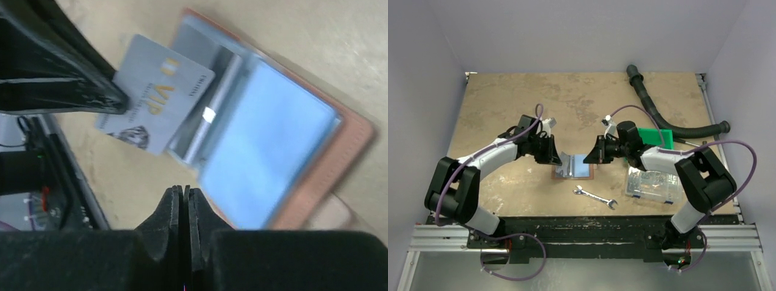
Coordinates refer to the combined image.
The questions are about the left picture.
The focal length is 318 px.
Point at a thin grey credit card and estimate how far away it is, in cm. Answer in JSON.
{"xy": [157, 94], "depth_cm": 20.6}
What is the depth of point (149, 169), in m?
0.290
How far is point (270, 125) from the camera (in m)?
0.179
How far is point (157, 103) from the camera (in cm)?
21.1
